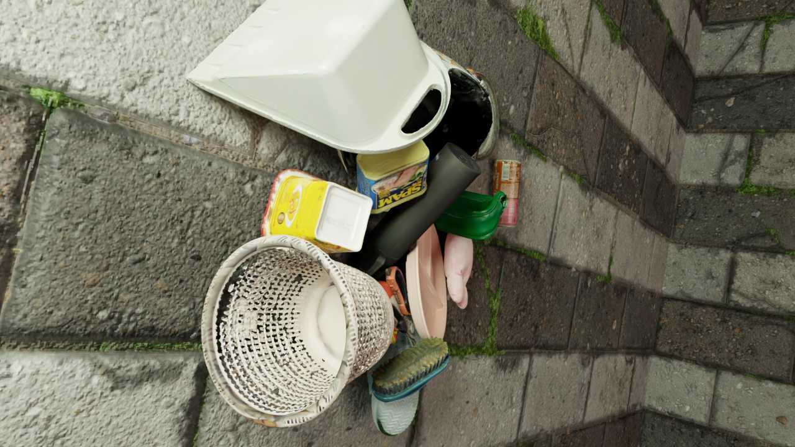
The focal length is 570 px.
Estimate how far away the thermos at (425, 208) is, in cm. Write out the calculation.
Edge pixels: (467, 154), (362, 270)
True size across the line of sight ≈ 24.2 cm
Size in pixels = √((467 - 362)² + (270 - 154)²) = 156 px
Distance = focal length × true size / size in pixels = 570 × 24.2 / 156 = 88.4 cm
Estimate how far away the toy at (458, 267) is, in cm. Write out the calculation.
Edge pixels: (465, 237), (459, 308)
True size across the line of sight ≈ 13.8 cm
Size in pixels = √((465 - 459)² + (308 - 237)²) = 71 px
Distance = focal length × true size / size in pixels = 570 × 13.8 / 71 = 110.8 cm
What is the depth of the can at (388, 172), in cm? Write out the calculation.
Edge pixels: (356, 176), (426, 176)
True size across the line of sight ≈ 9.7 cm
Size in pixels = 426 - 356 = 70 px
Distance = focal length × true size / size in pixels = 570 × 9.7 / 70 = 79.0 cm
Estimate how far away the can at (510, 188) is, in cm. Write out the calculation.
Edge pixels: (507, 160), (503, 225)
True size across the line of sight ≈ 14.6 cm
Size in pixels = √((507 - 503)² + (225 - 160)²) = 65 px
Distance = focal length × true size / size in pixels = 570 × 14.6 / 65 = 128.0 cm
